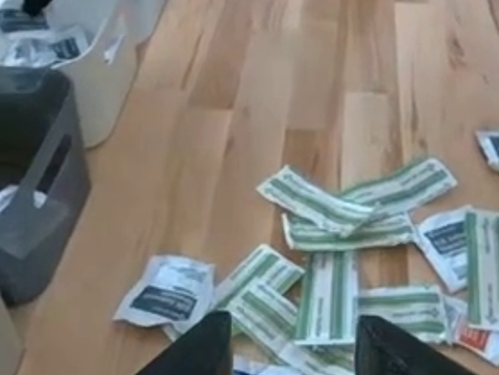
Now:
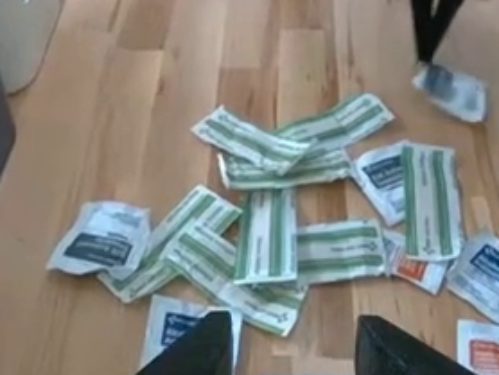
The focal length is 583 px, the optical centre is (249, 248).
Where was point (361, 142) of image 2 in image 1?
[424, 207]
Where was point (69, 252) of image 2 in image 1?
[135, 304]
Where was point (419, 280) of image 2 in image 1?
[481, 350]
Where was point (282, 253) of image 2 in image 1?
[343, 316]
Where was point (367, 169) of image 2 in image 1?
[429, 234]
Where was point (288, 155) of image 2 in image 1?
[351, 218]
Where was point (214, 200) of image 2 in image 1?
[277, 259]
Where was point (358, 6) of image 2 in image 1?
[422, 71]
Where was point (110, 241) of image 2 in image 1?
[175, 295]
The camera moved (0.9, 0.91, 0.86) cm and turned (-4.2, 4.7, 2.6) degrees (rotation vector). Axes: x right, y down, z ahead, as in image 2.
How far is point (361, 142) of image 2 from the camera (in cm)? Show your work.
In image 1: (424, 207)
Lens distortion: small
Corrected for the turn = (424, 207) rotated by (4.2, -4.7, -2.6) degrees = (371, 158)
Parallax in y = 158 - 142 = 16 px
Pixels from centre = 158 - 248 = -90 px
Depth = (focal length · move down - pixels from centre · move ahead) / parallax = (583 · 0.91 - (-90) · 0.86) / 16 = (530.53 - (-77.4)) / 16 = 607.93 / 16 = 38.0 cm
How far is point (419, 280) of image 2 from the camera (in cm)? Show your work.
In image 1: (481, 350)
Lens distortion: small
Corrected for the turn = (481, 350) rotated by (4.2, -4.7, -2.6) degrees = (429, 295)
Parallax in y = 295 - 280 = 15 px
Pixels from centre = 295 - 248 = 47 px
Depth = (focal length · move down - pixels from centre · move ahead) / parallax = (583 · 0.91 - 47 · 0.86) / 15 = (530.53 - 40.42) / 15 = 490.11 / 15 = 32.7 cm
